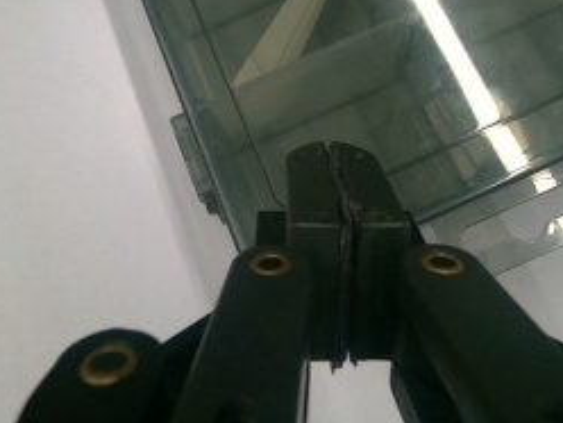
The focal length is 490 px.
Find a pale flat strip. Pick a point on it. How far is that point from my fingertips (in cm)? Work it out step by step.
Where the fingertips would meet: at (323, 190), depth ≈ 11.2 cm
Pale flat strip: at (293, 10), depth ≈ 15.2 cm
Ahead = object depth - fingertip depth = 15.2 - 11.2 = 4.0 cm
Right of the fingertips ≈ -0.6 cm
Down from the fingertips ≈ -5.3 cm
Distance = √(ahead² + right² + down²) = √(4.0² + (-0.6)² + (-5.3)²) = 6.7 cm
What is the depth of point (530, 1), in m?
0.15
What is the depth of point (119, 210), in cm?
16.7
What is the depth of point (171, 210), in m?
0.17
